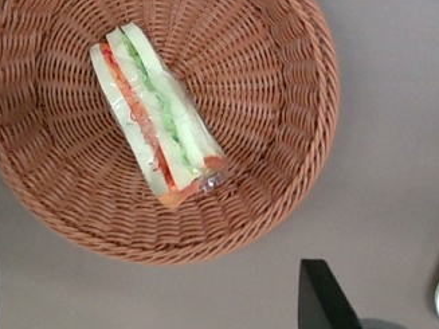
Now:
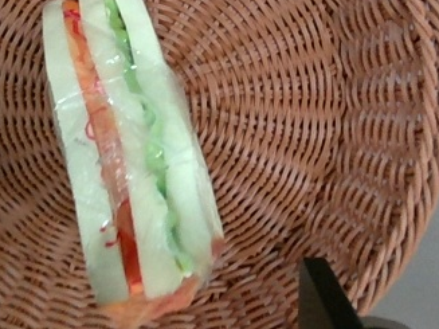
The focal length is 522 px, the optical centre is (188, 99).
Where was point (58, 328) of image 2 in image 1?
[143, 230]
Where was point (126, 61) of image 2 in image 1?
[143, 74]
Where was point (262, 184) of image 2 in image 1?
[242, 121]
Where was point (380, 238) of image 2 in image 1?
[311, 137]
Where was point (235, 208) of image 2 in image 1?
[230, 139]
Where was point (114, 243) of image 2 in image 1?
[158, 169]
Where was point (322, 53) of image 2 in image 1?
[259, 35]
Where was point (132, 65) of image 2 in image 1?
[146, 75]
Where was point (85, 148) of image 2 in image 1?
[132, 126]
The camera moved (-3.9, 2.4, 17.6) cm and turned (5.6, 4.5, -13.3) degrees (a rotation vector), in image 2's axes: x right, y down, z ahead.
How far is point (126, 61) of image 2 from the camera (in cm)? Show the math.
In image 1: (143, 74)
Lens distortion: small
Corrected for the turn = (143, 74) rotated by (-5.6, -4.5, 13.3) degrees = (103, 110)
Disparity in y = 110 − 61 = 49 px
Pixels from centre = 110 − 99 = 11 px
Depth = (focal length × move down − pixels from centre × move ahead) / disparity = (522 × 2.4 − 11 × 17.6) / 49 = (1252.8 − 193.6) / 49 = 1059.2 / 49 = 21.6 cm
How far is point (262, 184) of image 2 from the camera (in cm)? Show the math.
In image 1: (242, 121)
Lens distortion: small
Corrected for the turn = (242, 121) rotated by (-5.6, -4.5, 13.3) degrees = (189, 179)
Disparity in x = 189 − 262 = -73 px
Pixels from centre = 189 − 188 = 1 px
Depth = (focal length × move right − pixels from centre × move ahead) / disparity = (522 × (-3.9) − 1 × 17.6) / (-73) = (-2035.8 − 17.6) / (-73) = -2053.4 / (-73) = 28.1 cm
